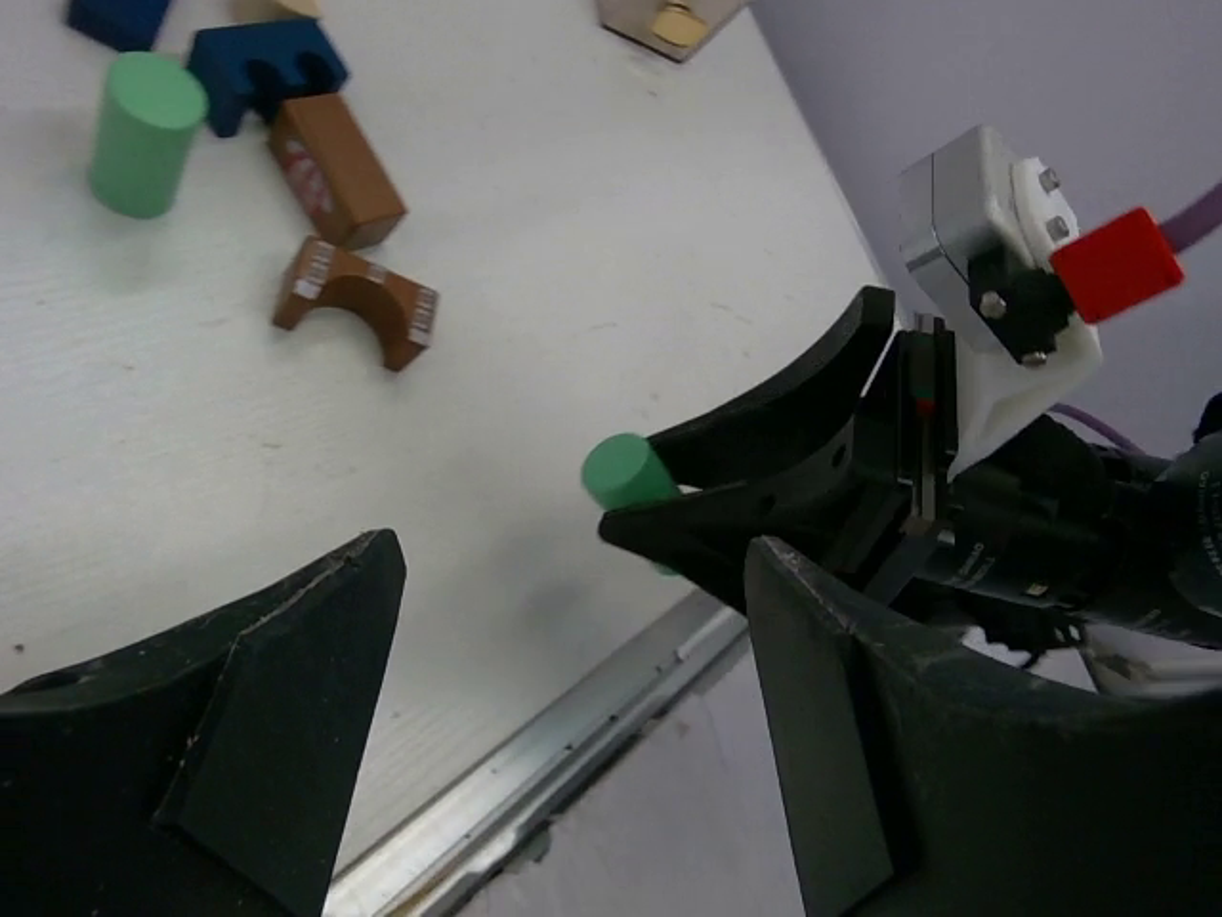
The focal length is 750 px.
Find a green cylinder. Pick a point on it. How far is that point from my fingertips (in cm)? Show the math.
Where the fingertips would meet: at (569, 550), depth ≈ 14.9 cm
Green cylinder: at (155, 106), depth ≈ 25.7 cm
Forward = object depth - fingertip depth = 25.7 - 14.9 = 10.8 cm
Right of the fingertips ≈ -14.8 cm
Down from the fingertips ≈ -14.2 cm
Total distance = sqrt(forward^2 + right^2 + down^2) = sqrt(10.8^2 + (-14.8)^2 + (-14.2)^2) = 23.2 cm
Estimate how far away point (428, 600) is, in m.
0.334
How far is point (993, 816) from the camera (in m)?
0.058
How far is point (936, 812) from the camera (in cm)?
6.6
